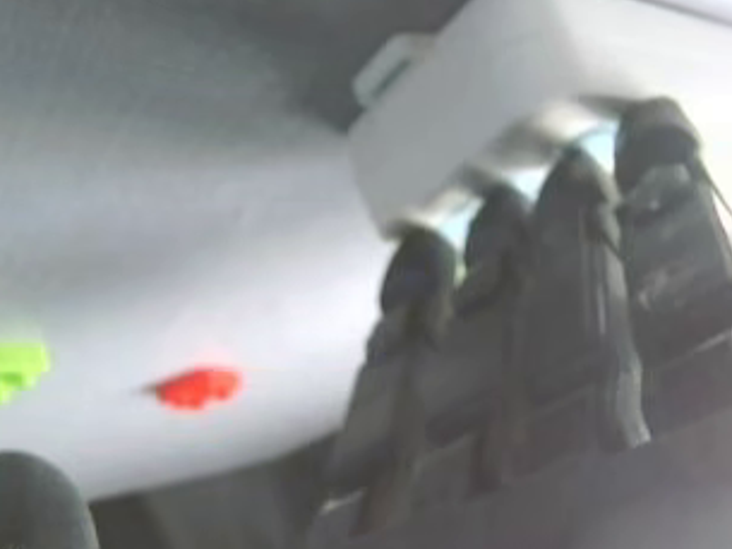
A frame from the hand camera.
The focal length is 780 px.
Depth-wise, of the surface at [222, 49] and the surface at [126, 341], the nearer is the surface at [222, 49].
In this photo, of the surface at [138, 142] and the surface at [277, 245], the more distant one is the surface at [277, 245].
The depth at the surface at [447, 65] is 16.3 centimetres.
